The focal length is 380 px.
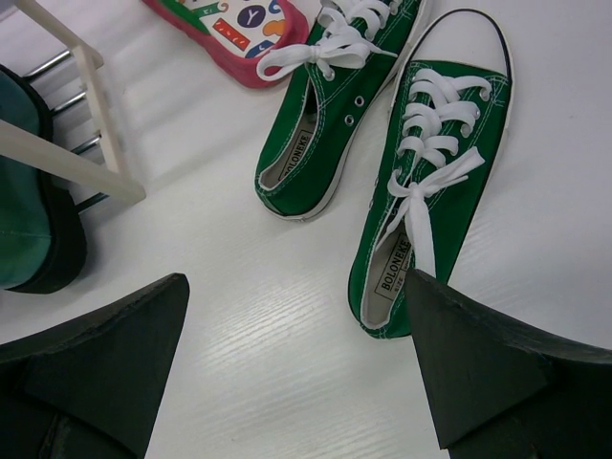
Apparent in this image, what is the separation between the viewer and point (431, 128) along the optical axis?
0.800 ft

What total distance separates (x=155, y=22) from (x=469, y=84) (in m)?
0.34

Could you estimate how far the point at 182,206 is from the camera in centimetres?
35.6

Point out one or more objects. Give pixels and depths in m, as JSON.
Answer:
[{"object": "green canvas sneakers", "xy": [490, 100], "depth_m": 0.269}]

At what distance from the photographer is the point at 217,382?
315 millimetres

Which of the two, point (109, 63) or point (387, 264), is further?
point (109, 63)

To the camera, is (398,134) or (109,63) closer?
(398,134)

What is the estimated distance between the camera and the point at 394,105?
0.967 ft

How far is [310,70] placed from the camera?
259 millimetres

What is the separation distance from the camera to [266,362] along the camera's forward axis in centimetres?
30.9

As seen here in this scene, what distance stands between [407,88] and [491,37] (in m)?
0.07

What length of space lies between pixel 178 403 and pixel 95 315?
0.845 ft

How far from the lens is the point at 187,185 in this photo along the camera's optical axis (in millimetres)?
359

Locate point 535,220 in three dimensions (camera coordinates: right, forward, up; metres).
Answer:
(0.171, 0.282, 0.009)

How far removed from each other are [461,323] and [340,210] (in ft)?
0.75

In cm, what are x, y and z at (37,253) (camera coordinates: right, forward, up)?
(-21.7, 30.0, -1.7)

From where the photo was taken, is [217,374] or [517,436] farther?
[217,374]

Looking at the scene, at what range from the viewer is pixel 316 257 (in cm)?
31.6
